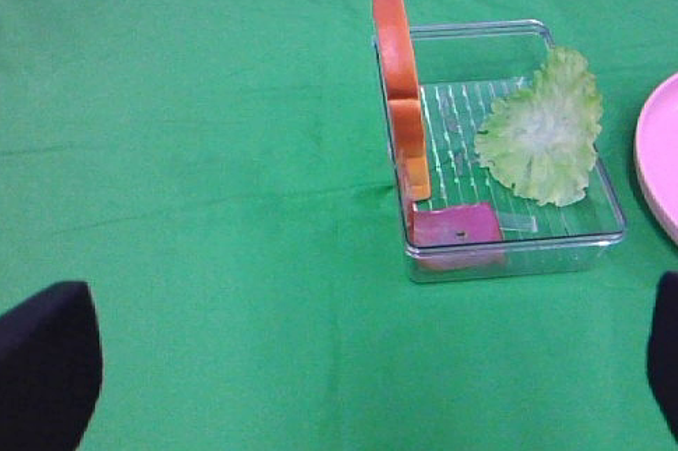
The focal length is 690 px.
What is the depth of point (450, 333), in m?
0.415
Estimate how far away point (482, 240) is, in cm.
44.1
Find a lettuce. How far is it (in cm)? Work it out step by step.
Location: (538, 131)
Edges: (520, 196), (567, 49)
Size in the image = sqrt((567 - 520)**2 + (196 - 49)**2) = 154 px
Physical size ~ 10.7 cm
Distance from the camera = focal length * physical size / size in the image = 690 * 10.7 / 154 = 47.9 cm
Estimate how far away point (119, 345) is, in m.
0.405
